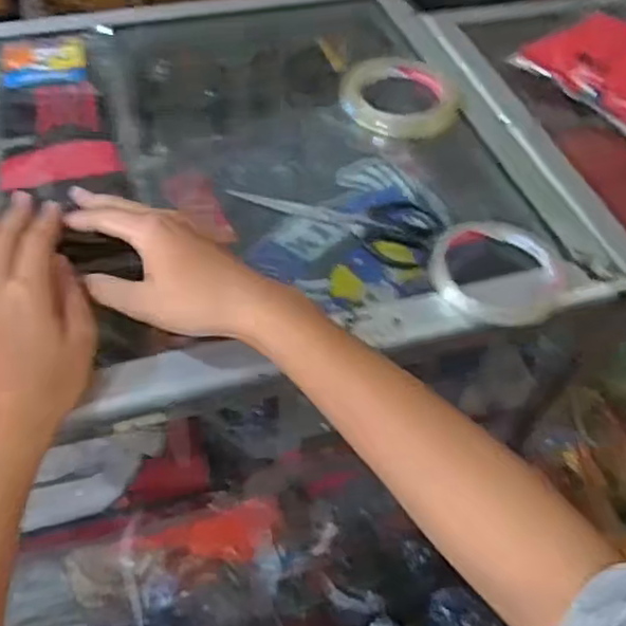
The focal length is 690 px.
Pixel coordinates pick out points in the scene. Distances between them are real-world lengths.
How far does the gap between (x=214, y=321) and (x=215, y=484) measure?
220mm

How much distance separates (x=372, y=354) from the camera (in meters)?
0.37

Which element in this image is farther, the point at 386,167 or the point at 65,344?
the point at 386,167

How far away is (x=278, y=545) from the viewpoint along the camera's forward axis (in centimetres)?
107.4

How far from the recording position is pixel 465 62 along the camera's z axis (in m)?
0.67

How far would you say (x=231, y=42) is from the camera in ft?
2.23

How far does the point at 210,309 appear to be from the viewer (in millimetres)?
376

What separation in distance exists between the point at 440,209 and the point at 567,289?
0.17 m

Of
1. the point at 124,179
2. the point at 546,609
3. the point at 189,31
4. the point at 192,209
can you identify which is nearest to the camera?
the point at 546,609

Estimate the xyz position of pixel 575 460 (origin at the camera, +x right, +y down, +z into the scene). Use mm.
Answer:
(463, 259, 1249)

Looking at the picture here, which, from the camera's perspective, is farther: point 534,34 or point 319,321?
point 534,34

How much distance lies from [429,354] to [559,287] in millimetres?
99

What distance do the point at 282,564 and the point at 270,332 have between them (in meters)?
0.78

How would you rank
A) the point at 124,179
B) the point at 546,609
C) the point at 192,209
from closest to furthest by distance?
1. the point at 546,609
2. the point at 124,179
3. the point at 192,209

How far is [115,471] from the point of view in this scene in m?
0.52

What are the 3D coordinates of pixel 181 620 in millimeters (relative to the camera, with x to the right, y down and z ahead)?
(-190, 440, 998)

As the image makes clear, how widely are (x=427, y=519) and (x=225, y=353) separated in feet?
0.49

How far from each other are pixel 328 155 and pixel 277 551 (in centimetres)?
66.4

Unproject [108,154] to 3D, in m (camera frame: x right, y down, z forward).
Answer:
(-0.160, -0.124, 0.527)

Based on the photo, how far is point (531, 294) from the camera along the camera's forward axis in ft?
1.52

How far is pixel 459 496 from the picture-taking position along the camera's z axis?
0.35 m

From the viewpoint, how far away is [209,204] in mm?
611
